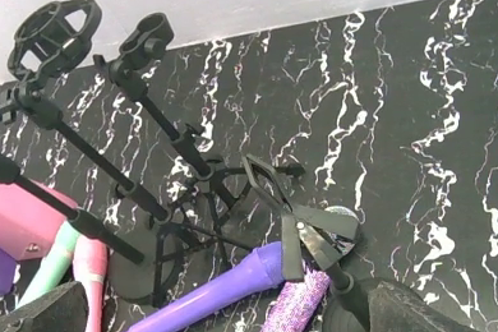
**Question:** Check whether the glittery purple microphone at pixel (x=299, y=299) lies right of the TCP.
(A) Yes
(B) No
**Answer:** (A) Yes

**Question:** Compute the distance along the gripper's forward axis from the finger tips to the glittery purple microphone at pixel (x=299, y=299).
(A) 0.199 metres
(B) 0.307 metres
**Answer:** (A) 0.199 metres

